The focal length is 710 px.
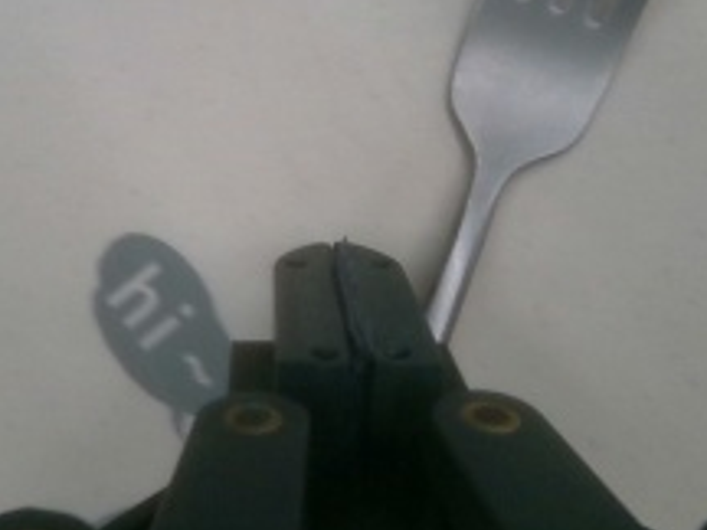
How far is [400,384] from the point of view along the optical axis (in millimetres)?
73

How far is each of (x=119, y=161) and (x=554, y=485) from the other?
8.3 centimetres

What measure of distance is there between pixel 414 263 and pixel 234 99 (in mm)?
39

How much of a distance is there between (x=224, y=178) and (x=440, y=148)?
3.5 centimetres

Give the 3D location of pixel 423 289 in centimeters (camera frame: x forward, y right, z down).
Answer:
(11.4, 1.1, 0.4)

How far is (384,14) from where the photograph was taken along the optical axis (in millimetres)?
116

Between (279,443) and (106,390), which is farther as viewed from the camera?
(106,390)

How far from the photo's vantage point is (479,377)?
4.46 inches

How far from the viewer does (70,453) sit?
110 mm

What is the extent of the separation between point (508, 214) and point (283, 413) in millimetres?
61

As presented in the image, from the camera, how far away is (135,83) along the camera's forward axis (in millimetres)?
114

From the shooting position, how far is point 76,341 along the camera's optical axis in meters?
0.111

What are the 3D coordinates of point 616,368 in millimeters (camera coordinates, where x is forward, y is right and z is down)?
(114, 40, 16)

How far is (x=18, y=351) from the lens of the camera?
4.33 inches

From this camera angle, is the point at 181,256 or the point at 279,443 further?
the point at 181,256

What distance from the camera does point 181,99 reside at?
0.114 metres

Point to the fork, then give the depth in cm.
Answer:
[541,70], 11.7 cm

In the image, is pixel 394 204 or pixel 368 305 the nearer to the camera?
pixel 368 305
